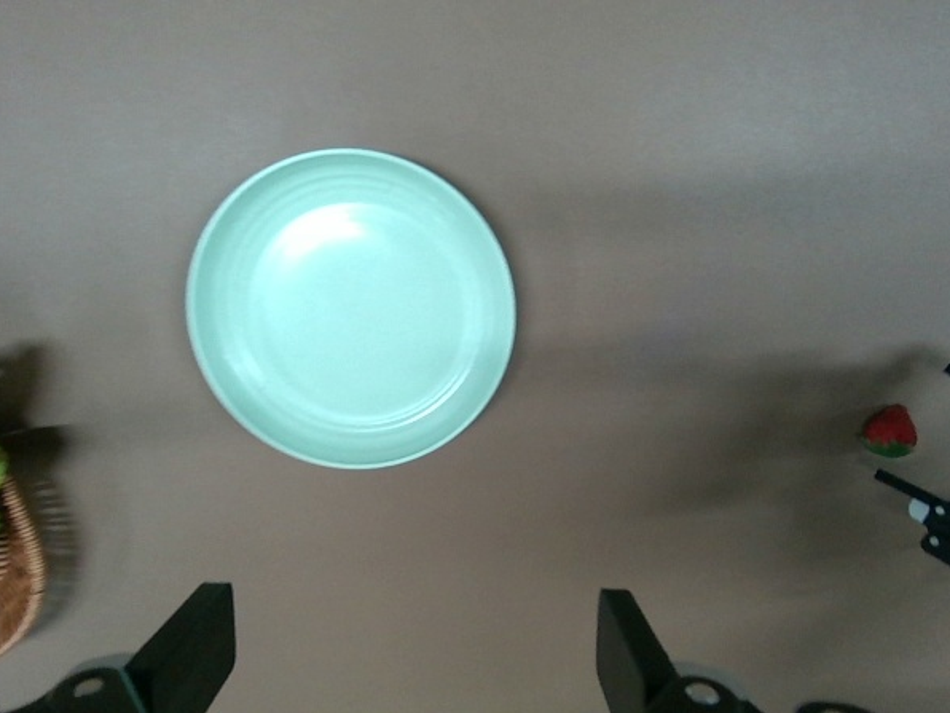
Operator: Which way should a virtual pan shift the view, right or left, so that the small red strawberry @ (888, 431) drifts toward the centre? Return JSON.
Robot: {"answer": "right"}
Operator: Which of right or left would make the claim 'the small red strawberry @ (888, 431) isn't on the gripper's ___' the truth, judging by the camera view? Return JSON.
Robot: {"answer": "left"}
